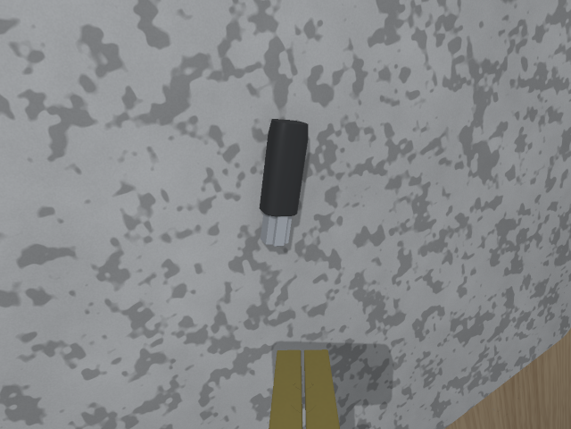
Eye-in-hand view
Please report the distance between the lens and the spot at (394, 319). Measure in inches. 10.8
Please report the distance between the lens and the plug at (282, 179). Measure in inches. 7.5
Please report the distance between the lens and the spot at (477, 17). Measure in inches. 8.7
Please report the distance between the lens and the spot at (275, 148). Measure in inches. 7.3
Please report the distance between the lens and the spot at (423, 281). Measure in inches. 10.8
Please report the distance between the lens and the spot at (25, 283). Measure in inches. 6.8
